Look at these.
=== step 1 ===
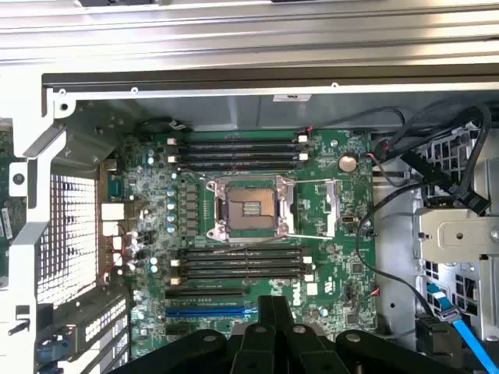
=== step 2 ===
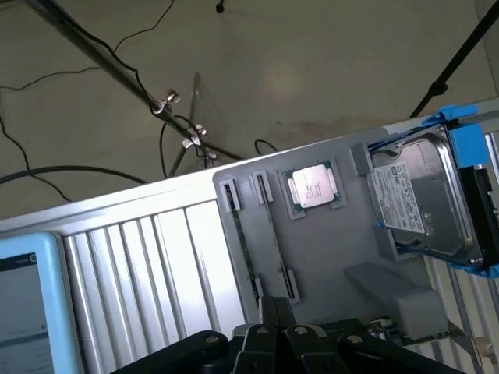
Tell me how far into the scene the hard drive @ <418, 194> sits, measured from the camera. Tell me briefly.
About 243 mm from the camera.

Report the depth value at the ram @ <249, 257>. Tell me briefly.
343 mm from the camera.

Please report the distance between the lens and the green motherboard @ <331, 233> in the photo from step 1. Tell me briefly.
Estimated at 308 mm.

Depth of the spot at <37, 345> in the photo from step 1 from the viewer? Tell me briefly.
209 mm from the camera.

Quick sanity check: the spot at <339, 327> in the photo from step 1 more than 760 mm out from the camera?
Nope

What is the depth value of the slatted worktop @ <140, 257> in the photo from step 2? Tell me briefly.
358 mm.

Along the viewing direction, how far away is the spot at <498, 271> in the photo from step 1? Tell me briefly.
Around 271 mm.

